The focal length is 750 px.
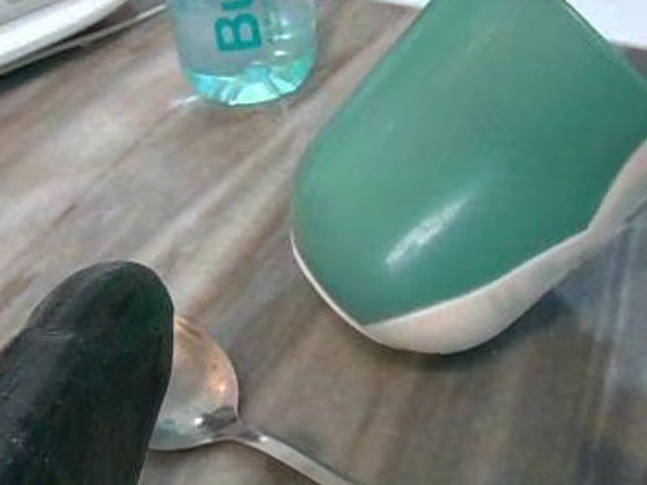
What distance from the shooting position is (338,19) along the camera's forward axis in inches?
16.99

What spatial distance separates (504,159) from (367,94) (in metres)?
0.04

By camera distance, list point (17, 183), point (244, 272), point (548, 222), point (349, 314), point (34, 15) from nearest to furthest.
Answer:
1. point (548, 222)
2. point (349, 314)
3. point (244, 272)
4. point (17, 183)
5. point (34, 15)

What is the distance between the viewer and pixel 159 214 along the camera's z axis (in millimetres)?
299

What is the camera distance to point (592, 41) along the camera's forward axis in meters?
0.16

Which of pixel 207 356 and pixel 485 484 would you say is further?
pixel 207 356

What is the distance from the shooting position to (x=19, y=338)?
3.07 inches

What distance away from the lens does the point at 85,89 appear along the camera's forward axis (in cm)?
39.1

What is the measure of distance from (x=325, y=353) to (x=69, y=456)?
0.17m

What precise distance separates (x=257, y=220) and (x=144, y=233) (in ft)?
0.14

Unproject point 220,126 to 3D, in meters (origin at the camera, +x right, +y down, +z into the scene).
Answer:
(-0.048, -0.054, 0.349)

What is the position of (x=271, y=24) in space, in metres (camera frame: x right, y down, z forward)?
(-0.023, -0.098, 0.337)

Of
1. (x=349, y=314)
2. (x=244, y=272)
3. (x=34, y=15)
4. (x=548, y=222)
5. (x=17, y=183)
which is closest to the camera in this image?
(x=548, y=222)

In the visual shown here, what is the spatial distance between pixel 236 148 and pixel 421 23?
0.16m

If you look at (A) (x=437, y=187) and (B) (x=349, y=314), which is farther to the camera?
(B) (x=349, y=314)

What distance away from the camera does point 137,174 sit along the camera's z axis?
12.75 inches

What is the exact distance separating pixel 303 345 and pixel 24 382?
0.552ft

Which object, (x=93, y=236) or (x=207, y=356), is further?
(x=93, y=236)

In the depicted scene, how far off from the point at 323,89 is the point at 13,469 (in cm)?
32.1

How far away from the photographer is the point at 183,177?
1.046 ft

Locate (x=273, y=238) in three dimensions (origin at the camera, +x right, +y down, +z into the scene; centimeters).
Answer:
(-1.9, -0.2, 27.9)

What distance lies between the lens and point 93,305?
8.4cm

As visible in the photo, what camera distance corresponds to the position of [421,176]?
181 millimetres
